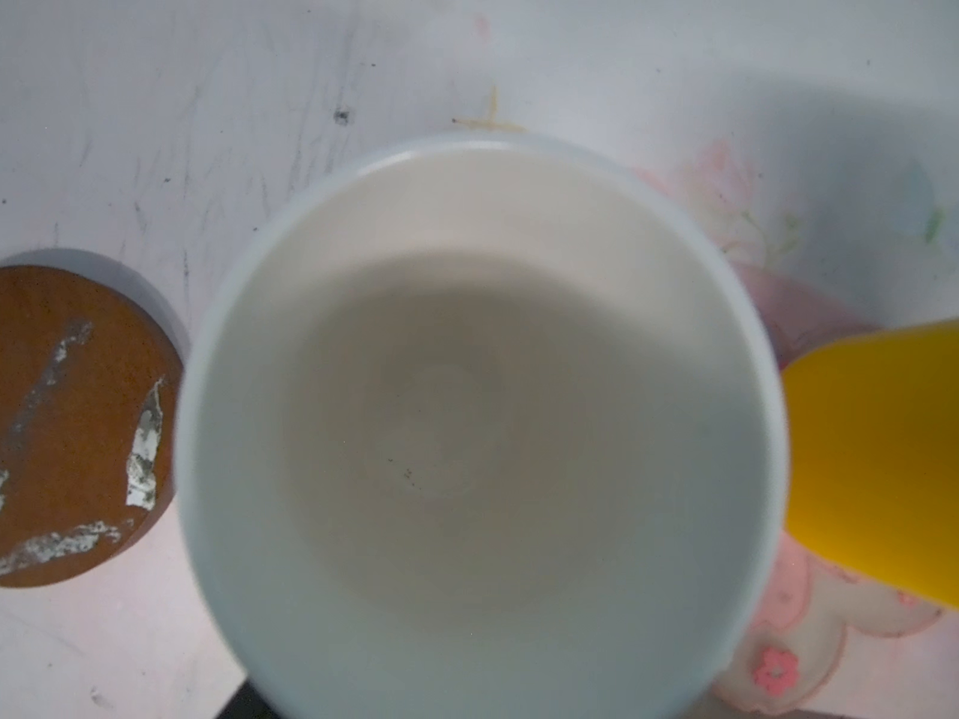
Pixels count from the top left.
Find: distance between gripper tips and the yellow cup. (in metres)

0.143m.

